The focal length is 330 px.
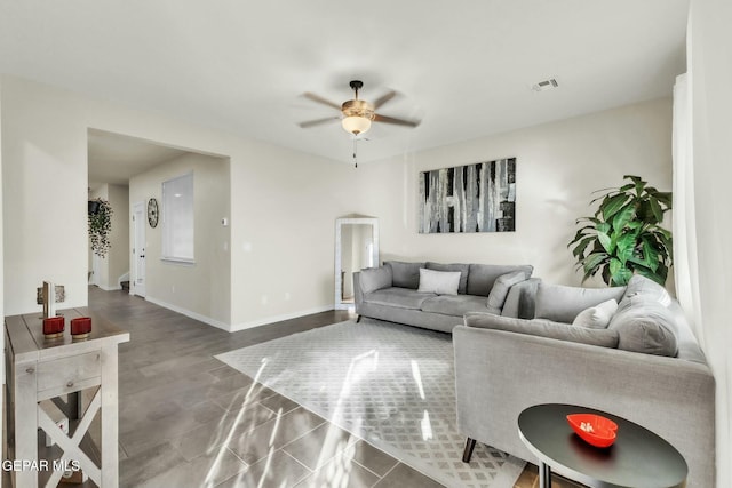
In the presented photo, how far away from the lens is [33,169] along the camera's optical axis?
2975 millimetres

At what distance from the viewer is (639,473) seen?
0.93m

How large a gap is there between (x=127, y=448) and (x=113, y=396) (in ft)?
2.20

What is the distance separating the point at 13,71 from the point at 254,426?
3.61 meters

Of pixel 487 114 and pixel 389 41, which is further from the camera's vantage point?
pixel 487 114

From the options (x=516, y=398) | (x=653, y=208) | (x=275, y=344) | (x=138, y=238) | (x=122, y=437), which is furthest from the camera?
(x=138, y=238)

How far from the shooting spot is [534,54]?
2.65 meters

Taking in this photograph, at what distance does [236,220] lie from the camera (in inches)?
180

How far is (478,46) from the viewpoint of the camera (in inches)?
99.9

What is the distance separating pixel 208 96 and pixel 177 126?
892 millimetres

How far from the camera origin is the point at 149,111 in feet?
12.2

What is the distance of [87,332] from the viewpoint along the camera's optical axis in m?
1.54

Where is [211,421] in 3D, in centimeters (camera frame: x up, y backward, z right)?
(-121, -227, -106)

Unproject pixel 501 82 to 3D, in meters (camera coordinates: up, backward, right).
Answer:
(1.51, -3.12, 1.27)

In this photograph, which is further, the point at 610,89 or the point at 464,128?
the point at 464,128

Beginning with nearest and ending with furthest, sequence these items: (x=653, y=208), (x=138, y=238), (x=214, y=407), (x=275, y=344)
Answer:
(x=214, y=407) < (x=653, y=208) < (x=275, y=344) < (x=138, y=238)

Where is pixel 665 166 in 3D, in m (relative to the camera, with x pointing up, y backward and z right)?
(0.81, -3.46, 3.11)

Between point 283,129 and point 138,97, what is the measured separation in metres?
1.56

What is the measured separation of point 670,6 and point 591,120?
193 cm

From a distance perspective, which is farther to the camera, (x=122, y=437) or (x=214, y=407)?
(x=214, y=407)

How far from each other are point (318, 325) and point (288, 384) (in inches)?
78.7

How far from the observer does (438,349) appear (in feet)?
12.2

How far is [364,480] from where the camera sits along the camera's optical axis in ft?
5.62
